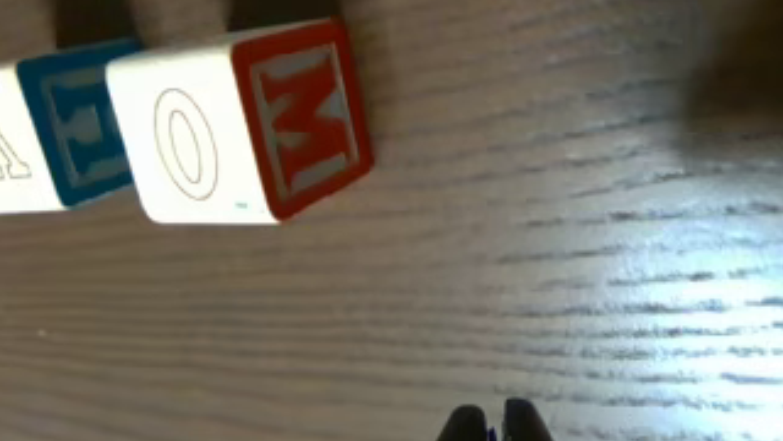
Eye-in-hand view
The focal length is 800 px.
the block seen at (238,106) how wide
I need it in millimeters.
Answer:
41 mm or so.
